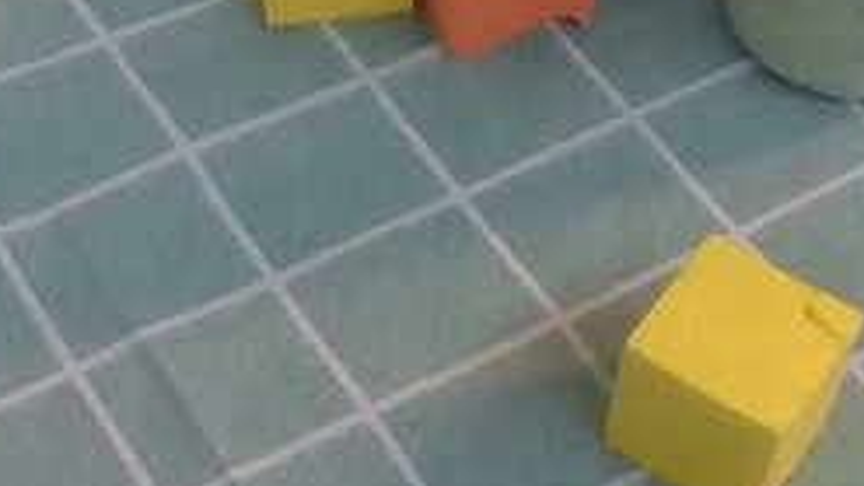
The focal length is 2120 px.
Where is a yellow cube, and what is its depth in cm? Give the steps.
Position in the image: (729, 375)
Opposite edges: (667, 481), (789, 278)
Span in the image = sqrt((789 - 667)^2 + (481 - 278)^2) = 237 px
Physical span ≈ 4.8 cm
Depth = focal length * physical span / span in the image = 2120 * 4.8 / 237 = 42.9 cm
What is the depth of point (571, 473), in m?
0.430
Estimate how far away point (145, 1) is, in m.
0.507
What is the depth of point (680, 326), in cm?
41.0
